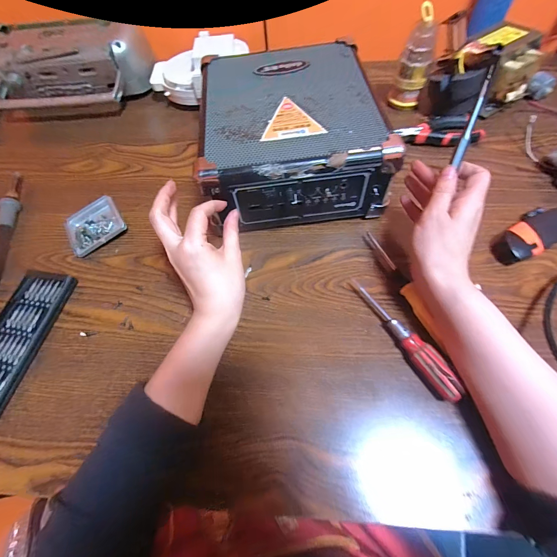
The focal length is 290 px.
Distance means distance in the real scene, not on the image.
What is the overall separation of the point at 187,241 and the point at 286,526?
341 mm

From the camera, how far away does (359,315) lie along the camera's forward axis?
0.31 meters

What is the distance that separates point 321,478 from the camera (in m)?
0.24

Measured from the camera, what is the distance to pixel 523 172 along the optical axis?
394 mm

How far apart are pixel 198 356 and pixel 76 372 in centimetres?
15.5

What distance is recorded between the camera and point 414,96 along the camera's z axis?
1.486ft

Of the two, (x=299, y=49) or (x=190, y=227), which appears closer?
(x=190, y=227)

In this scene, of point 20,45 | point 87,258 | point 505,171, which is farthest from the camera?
point 20,45

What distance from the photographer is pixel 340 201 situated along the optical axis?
333 mm

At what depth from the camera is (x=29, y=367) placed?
30.4 centimetres

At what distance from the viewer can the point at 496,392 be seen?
0.23m

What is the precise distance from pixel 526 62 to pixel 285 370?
52.1 centimetres

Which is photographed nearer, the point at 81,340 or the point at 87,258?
the point at 81,340

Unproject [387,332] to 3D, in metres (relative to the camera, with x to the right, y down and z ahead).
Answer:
(0.113, 0.056, 0.299)

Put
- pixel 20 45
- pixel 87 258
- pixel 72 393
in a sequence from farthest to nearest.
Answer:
1. pixel 20 45
2. pixel 87 258
3. pixel 72 393

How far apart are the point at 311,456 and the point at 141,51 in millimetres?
642

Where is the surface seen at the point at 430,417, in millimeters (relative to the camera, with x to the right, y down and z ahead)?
(138, 126, 261)

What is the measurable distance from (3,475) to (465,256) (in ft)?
1.50

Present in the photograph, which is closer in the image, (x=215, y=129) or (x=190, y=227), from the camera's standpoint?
(x=190, y=227)

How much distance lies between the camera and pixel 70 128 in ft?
1.61

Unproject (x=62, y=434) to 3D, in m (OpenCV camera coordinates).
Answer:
(-0.204, 0.148, 0.273)

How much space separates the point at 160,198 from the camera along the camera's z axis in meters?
0.27

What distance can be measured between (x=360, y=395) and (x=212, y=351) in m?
0.15
